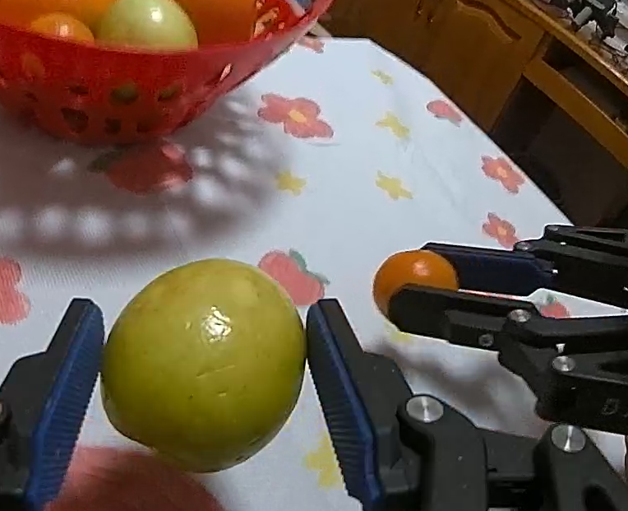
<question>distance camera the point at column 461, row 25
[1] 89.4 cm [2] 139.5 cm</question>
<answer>[2] 139.5 cm</answer>
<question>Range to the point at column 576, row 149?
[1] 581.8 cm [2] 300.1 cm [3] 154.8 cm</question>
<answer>[3] 154.8 cm</answer>
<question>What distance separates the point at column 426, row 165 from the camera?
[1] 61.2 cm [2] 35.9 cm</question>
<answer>[2] 35.9 cm</answer>
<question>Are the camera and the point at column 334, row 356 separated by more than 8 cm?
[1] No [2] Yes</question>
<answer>[2] Yes</answer>
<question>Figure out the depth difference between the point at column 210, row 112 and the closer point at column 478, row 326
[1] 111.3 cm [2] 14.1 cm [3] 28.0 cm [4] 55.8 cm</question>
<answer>[2] 14.1 cm</answer>
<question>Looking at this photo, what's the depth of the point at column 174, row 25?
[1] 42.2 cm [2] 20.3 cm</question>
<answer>[2] 20.3 cm</answer>
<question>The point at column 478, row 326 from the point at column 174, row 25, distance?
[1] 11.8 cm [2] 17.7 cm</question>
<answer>[2] 17.7 cm</answer>
